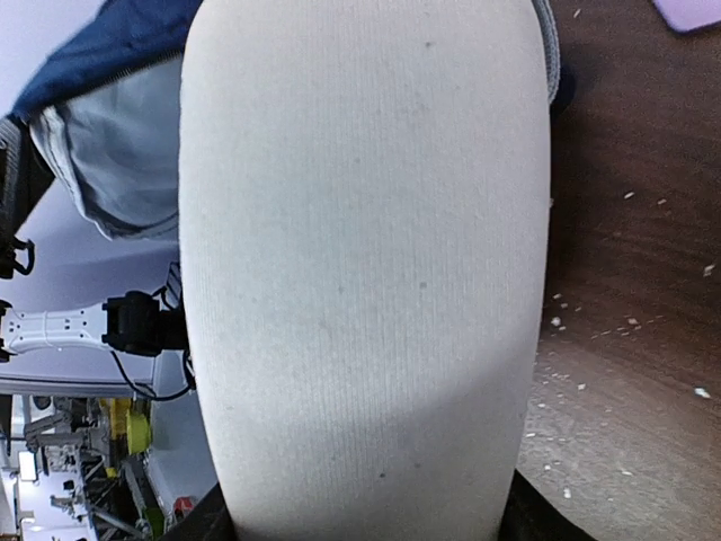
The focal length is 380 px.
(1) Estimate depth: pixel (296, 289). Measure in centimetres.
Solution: 6 cm
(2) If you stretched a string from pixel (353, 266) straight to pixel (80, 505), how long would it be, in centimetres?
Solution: 394 cm
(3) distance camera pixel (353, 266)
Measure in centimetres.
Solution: 6 cm
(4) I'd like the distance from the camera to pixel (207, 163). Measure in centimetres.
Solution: 6 cm
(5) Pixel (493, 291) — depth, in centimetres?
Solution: 6 cm
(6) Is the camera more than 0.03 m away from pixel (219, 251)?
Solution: Yes
